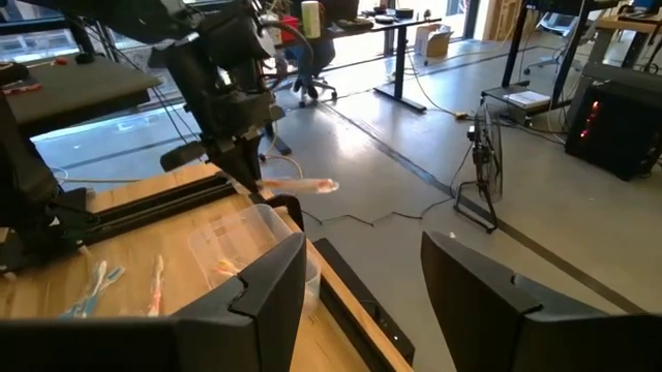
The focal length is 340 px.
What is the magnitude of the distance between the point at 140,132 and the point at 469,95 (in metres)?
3.214

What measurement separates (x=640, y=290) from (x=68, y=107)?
7.340ft

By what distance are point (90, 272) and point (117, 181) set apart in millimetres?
2155

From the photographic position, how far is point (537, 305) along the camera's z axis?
0.197ft

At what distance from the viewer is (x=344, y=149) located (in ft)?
8.769

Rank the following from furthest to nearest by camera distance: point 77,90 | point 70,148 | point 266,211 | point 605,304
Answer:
point 70,148, point 605,304, point 77,90, point 266,211

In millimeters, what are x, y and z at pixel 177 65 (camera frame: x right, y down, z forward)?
(-195, -146, 404)

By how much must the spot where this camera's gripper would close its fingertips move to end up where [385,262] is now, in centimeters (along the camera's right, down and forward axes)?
(23.1, 37.2, 158.2)

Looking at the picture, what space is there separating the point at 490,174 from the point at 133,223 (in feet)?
5.335

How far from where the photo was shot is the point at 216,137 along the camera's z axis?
0.431 meters

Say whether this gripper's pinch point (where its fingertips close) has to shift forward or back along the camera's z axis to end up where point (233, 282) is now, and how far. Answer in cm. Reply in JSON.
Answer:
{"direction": "back", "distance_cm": 3.9}

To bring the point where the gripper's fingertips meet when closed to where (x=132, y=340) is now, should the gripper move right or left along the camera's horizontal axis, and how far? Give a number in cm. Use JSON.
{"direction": "left", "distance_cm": 3.2}

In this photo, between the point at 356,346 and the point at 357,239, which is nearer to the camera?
the point at 356,346

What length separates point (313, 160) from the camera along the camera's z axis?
100.14 inches

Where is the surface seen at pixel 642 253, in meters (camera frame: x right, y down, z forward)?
(1.532, 0.343, 1.664)

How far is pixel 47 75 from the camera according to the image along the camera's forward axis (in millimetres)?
1058

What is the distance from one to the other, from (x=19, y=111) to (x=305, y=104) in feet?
9.068

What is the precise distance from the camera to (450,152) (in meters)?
2.552

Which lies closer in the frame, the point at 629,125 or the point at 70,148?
the point at 629,125

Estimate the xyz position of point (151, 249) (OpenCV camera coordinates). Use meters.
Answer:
(-0.339, 0.117, 0.606)

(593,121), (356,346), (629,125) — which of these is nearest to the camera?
(356,346)

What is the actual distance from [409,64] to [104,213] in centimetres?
425.1

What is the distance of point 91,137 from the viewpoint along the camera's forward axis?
2.978 meters

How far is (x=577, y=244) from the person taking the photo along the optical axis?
173.3 cm

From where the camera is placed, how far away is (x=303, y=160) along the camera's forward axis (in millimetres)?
2550

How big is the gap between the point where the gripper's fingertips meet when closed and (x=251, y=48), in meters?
0.359

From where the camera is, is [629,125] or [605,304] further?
[629,125]
